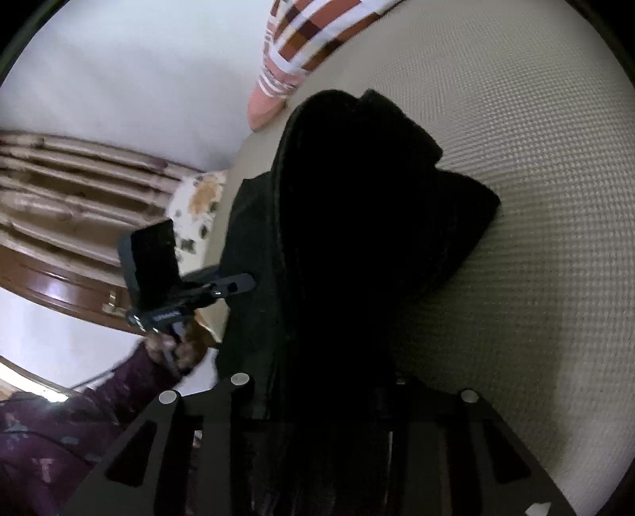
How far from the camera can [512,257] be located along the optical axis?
7.7 centimetres

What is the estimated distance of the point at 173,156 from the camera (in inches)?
41.36

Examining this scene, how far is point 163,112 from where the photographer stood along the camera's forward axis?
693mm

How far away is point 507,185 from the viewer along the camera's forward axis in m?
0.081

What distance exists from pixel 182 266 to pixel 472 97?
3.116ft

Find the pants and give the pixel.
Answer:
(357, 238)

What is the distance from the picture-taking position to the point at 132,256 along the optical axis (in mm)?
210

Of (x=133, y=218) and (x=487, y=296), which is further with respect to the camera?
(x=133, y=218)

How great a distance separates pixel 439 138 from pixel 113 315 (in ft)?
5.113

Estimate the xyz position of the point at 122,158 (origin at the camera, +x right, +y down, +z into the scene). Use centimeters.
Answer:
(-103.5, -59.4, 89.0)

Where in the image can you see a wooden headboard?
(72, 206)

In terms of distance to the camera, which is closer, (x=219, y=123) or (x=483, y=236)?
(x=483, y=236)

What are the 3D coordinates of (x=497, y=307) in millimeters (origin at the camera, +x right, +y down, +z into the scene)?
(74, 15, 79)

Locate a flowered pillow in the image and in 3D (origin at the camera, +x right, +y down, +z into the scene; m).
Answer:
[199, 206], at (-0.456, -0.244, 0.847)

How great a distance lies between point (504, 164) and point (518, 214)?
2.7cm

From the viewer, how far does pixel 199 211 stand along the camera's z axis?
840 millimetres

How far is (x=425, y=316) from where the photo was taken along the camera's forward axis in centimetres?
10.8

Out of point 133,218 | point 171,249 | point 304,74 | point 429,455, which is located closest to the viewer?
point 429,455

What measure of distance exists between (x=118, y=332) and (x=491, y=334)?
1574 millimetres

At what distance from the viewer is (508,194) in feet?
0.263
